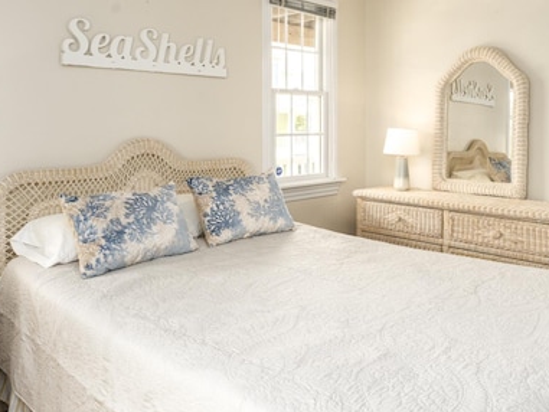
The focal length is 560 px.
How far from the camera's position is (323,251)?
273 cm

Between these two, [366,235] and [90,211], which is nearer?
[90,211]

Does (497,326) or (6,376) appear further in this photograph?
(6,376)

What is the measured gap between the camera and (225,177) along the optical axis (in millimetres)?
3484

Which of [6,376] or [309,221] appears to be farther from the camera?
[309,221]

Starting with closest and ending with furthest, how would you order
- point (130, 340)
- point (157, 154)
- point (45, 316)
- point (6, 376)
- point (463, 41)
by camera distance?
1. point (130, 340)
2. point (45, 316)
3. point (6, 376)
4. point (157, 154)
5. point (463, 41)

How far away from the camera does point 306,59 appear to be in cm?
416

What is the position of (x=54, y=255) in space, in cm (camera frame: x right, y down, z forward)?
(-92, 21, 233)

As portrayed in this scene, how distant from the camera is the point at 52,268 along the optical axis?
230 cm

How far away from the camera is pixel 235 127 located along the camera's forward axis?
361 centimetres

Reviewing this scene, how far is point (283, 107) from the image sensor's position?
4.01 m

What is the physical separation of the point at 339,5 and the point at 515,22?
123 centimetres

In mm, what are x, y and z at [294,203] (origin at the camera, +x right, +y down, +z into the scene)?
(141, -14, 4039)

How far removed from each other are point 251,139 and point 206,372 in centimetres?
248

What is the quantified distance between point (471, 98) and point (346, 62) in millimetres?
970

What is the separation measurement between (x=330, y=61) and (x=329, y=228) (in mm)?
1251

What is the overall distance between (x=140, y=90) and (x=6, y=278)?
1246 millimetres

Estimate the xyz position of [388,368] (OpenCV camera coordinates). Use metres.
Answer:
(0.28, 0.40, 1.41)

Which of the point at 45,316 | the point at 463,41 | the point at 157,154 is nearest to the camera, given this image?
the point at 45,316

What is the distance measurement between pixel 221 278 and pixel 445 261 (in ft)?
3.38

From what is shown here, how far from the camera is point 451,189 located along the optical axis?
4.05 m

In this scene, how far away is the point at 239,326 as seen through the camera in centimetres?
170

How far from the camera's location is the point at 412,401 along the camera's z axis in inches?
48.9
